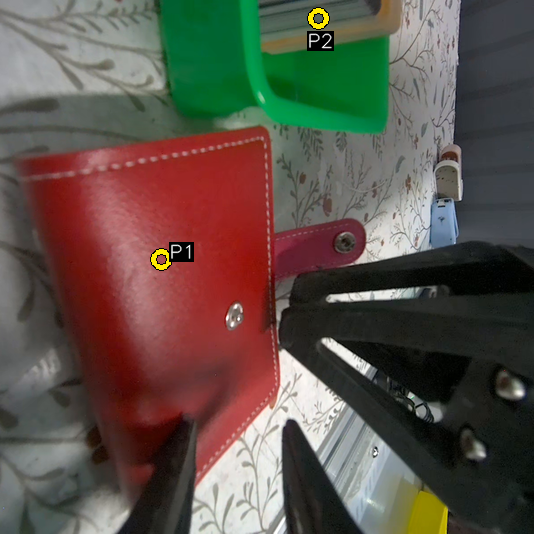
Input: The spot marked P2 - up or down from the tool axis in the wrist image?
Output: up
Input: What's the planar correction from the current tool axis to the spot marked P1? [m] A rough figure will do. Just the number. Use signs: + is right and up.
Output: [-0.02, 0.06]
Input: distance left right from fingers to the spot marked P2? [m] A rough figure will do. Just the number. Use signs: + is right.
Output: 0.03
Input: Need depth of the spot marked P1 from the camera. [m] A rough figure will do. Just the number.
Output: 0.08
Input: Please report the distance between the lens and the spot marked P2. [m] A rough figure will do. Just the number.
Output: 0.10
